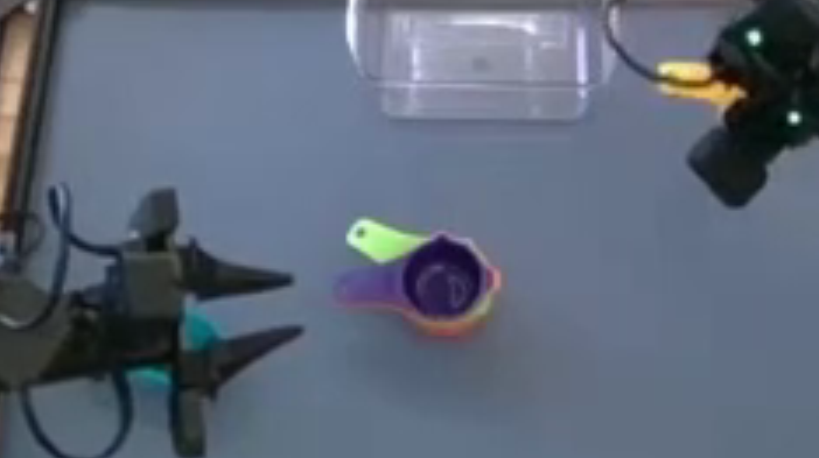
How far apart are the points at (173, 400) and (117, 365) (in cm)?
5.2
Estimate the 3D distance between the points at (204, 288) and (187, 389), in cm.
8.9
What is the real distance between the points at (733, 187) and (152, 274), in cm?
45.7
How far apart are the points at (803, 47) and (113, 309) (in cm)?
51.3
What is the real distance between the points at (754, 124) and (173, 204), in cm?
47.5
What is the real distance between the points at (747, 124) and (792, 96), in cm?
5.9
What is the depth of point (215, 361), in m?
0.74
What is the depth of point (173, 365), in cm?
75.4
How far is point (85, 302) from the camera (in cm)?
74.2
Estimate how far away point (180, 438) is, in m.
0.71
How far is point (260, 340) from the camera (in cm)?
76.7
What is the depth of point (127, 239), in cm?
72.0
